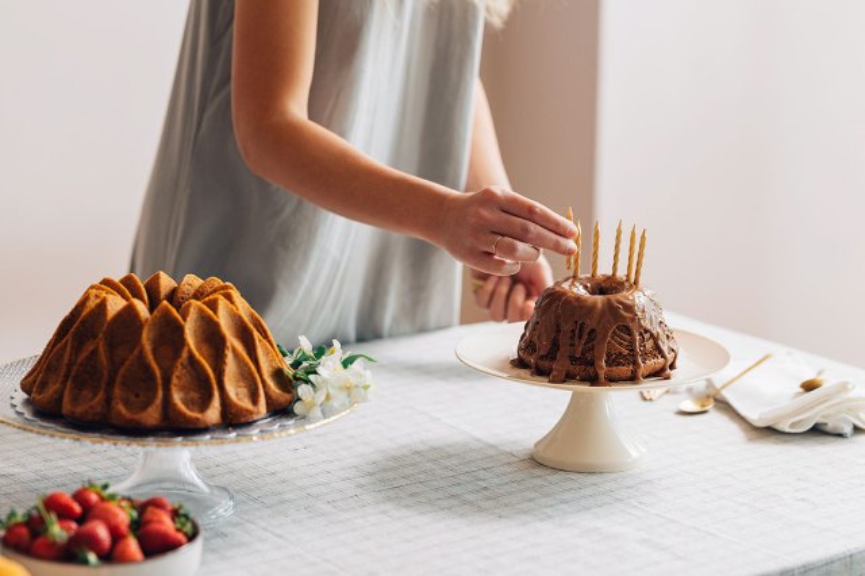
* **the plain bundt cake at (160,358) distance from lens:** 163 centimeters
* **the gold-handled utensil at (711,398) range from camera:** 204 centimeters
* **the white cake stand at (587,402) depth estimate:** 185 centimeters
* **the spot at (226,210) observed depth:** 228 centimeters
* **farther target (the spot at (666,453), the spot at (104,129)):** the spot at (104,129)
* **depth of the spot at (266,3):** 202 centimeters
